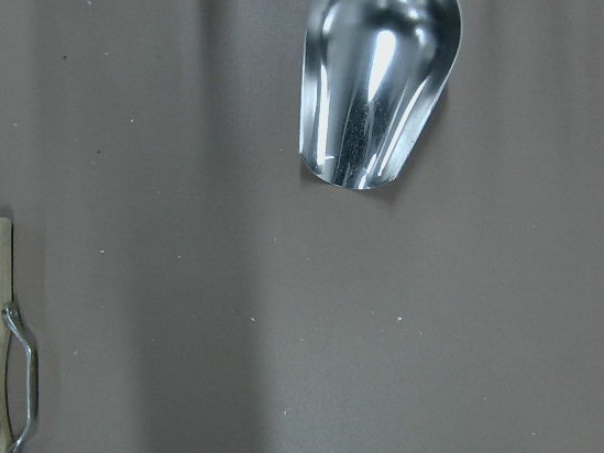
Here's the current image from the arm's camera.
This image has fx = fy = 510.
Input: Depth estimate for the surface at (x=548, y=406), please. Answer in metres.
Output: Looks like 0.354 metres.
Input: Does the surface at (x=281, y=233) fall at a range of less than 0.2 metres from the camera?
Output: no
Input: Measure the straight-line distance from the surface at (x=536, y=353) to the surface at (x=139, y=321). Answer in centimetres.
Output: I get 27.9 centimetres.
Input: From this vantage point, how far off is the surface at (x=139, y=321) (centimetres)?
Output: Its depth is about 36.1 centimetres.
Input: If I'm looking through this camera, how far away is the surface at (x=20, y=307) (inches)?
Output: 14.3 inches, roughly.
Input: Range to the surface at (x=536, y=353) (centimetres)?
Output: It's roughly 35.4 centimetres from the lens.
